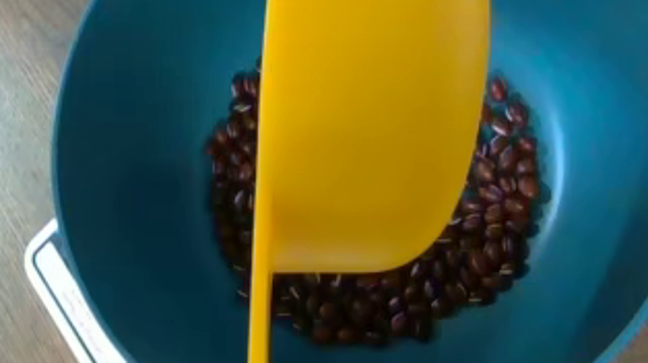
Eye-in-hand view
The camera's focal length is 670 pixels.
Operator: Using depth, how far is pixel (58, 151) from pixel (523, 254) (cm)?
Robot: 14.6
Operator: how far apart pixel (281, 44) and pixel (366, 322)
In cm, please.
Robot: 13.7
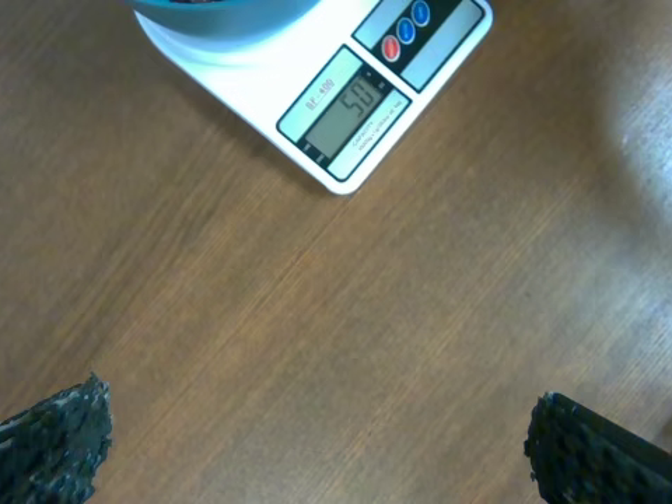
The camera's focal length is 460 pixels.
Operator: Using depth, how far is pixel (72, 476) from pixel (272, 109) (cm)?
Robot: 23.6
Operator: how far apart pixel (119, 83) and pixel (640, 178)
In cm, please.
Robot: 34.9
